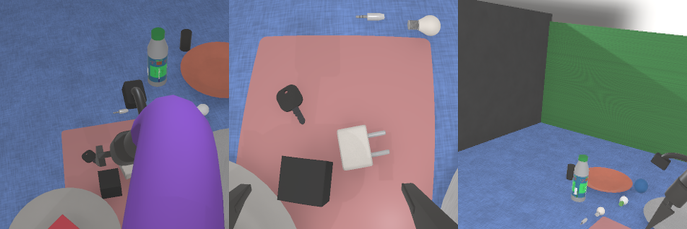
Between the surface at (298, 74) and the bulb located at (426, 25), the distance is 6 in.
In terms of distance to the camera, between the key located at (291, 101) and the plug located at (357, 147) the larger belongs to the key.
The distance from the block located at (305, 181) to the plug located at (357, 147) is 2 in.
From the viewpoint of this photo, the block located at (305, 181) is 8 in away.
